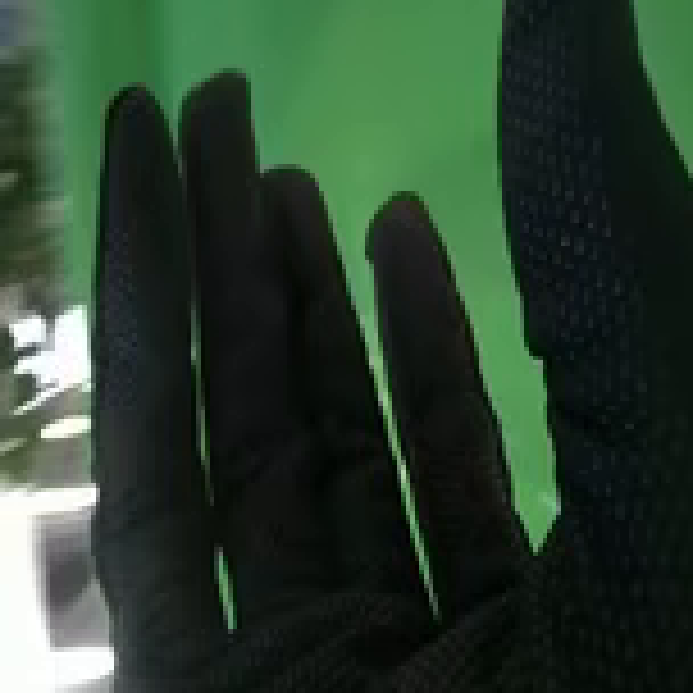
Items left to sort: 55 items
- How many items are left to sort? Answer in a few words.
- 55 items
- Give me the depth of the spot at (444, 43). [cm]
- 42.0 centimeters.
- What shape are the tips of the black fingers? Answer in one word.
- Rounded
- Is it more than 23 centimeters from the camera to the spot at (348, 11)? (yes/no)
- Yes.
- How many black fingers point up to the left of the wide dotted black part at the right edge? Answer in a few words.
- Four fingers
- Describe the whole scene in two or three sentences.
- A black, hand-like shape with upright fingers fills most of the view, and the part at the right is covered in small pale dots. Behind it is a plain green surface. The left edge is blurry, with bright white patches and darker areas.
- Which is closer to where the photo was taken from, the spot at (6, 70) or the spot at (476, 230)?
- The spot at (476, 230).
